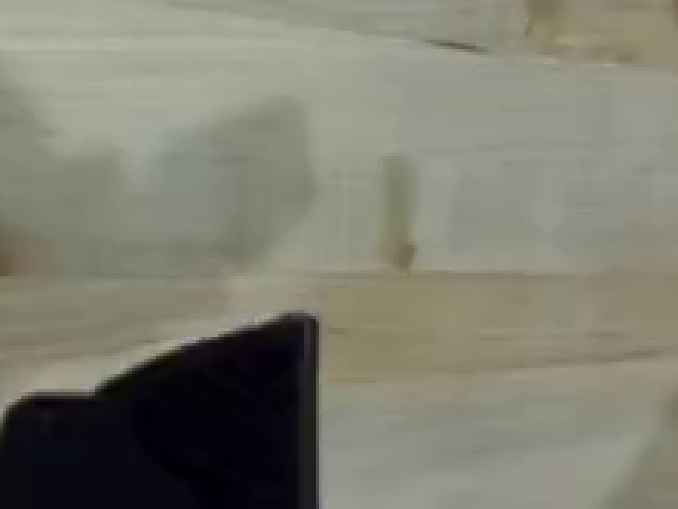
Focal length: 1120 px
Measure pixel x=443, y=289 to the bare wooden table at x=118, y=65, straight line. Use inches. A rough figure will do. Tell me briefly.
Looks like 7 inches.

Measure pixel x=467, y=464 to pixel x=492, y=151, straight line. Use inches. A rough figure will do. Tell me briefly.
Looks like 5 inches.

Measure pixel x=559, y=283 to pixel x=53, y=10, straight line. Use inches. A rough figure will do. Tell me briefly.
Looks like 10 inches.

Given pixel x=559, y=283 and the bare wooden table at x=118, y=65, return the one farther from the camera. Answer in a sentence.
That's pixel x=559, y=283.

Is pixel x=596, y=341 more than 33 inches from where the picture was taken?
no

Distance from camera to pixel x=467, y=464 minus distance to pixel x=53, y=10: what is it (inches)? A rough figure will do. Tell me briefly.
Close to 5 inches.

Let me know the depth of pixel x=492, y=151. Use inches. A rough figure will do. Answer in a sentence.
It's roughly 18 inches from the lens.

